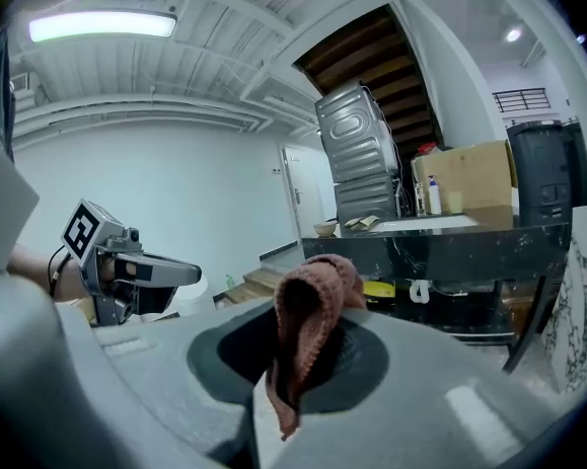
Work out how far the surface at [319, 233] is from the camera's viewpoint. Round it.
0.7 m.
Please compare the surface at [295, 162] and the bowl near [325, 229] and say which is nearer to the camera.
The bowl near [325, 229].
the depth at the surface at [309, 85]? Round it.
1.6 m.
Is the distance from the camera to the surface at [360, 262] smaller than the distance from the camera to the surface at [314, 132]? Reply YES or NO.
YES.
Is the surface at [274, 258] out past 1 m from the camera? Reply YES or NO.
YES.
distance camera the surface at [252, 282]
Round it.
2.0 m.
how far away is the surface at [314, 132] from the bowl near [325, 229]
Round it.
3.7 m.
